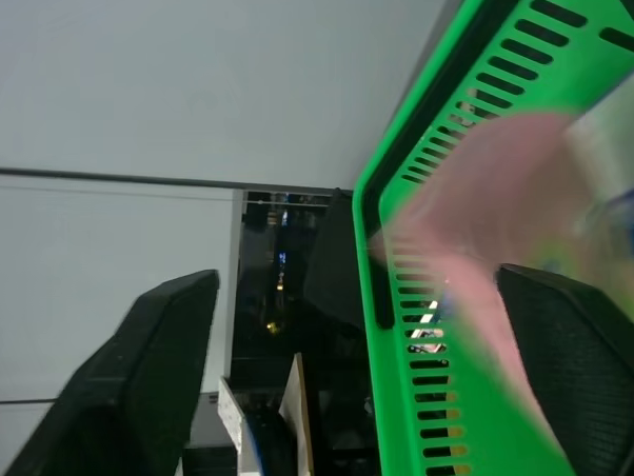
Input: Could you tell me how far apart the spot at pixel <397, 363> and the spot at pixel <301, 172> really are?
[A] 71.1 centimeters
[B] 131.9 centimeters
[C] 20.7 centimeters
[D] 38.3 centimeters
Output: A
Input: Could you tell me how far apart the spot at pixel <384, 334> and the spot at pixel <457, 34> really are?
[A] 209.7 centimeters
[B] 100.6 centimeters
[C] 48.3 centimeters
[D] 23.2 centimeters
Output: D
Input: Could you tell me how far apart the spot at pixel <27, 145> and the spot at pixel <556, 404> really are?
[A] 106.1 centimeters
[B] 48.4 centimeters
[C] 22.1 centimeters
Output: A
Input: Tell me the distance from the viewpoint to the spot at pixel <384, 334>.
[A] 34.9 centimeters
[B] 18.7 centimeters
Output: A
Input: For the spot at pixel <301, 172> and the spot at pixel <556, 404>, how much farther from the camera is the first?
[A] 38.3 centimeters
[B] 141.3 centimeters
[C] 91.4 centimeters
[D] 59.1 centimeters
Output: C
Input: Work out how far the spot at pixel <203, 333> is from the camera's viewpoint.
[A] 5.3 centimeters
[B] 9.5 centimeters
Output: B
Input: What is the distance between the camera and the spot at pixel <27, 145>?
[A] 55.9 centimeters
[B] 87.5 centimeters
Output: B
